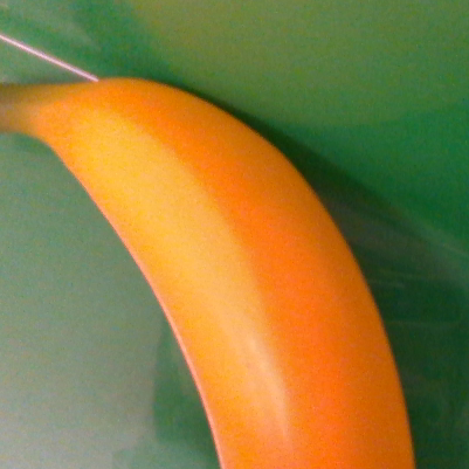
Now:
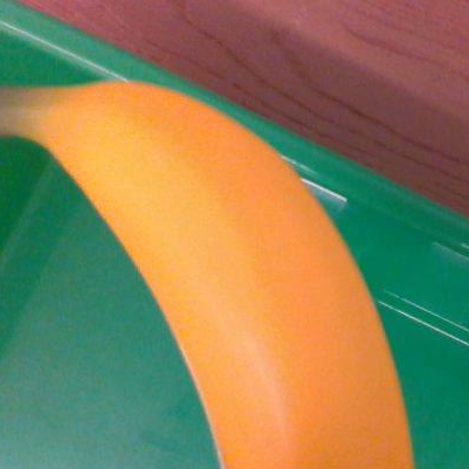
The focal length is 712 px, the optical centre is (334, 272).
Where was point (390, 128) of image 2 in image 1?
out of view
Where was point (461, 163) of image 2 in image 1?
out of view
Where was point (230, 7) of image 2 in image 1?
out of view
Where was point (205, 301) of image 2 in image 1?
moved
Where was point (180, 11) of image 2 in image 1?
out of view
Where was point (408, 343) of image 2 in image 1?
out of view
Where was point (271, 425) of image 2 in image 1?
moved
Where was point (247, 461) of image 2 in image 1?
moved
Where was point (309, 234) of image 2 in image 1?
moved
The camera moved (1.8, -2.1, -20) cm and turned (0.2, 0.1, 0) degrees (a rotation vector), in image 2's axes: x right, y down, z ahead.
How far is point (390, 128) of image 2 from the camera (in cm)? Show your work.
Same point in image 1: out of view, so can't triangulate
Depth by eye ≈ 37.2 cm
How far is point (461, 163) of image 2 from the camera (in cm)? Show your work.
Same point in image 1: out of view, so can't triangulate
Depth by eye ≈ 37.3 cm
